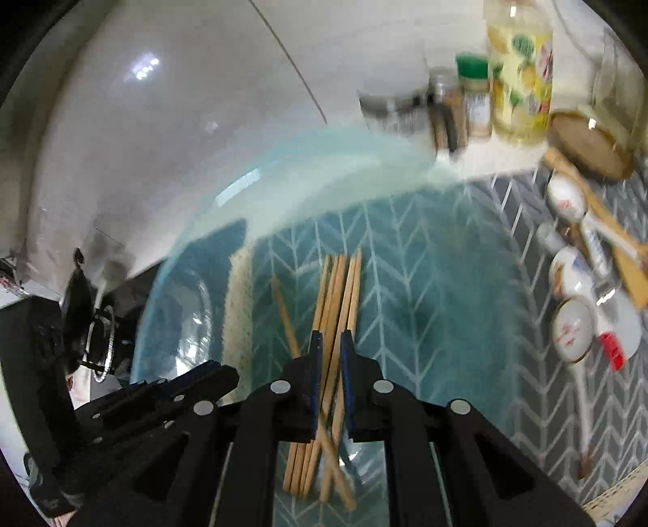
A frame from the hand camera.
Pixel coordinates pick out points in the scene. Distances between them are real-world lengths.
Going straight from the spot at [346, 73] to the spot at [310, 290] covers 26.1 centimeters.
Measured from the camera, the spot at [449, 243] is 20.7 centimeters away.
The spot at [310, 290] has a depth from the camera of 24.2 centimeters.
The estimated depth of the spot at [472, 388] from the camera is 15.3 centimeters.
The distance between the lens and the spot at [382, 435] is 6.4 centimeters.
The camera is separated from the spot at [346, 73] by 22.6 centimeters.
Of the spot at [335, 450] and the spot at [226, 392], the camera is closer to the spot at [226, 392].
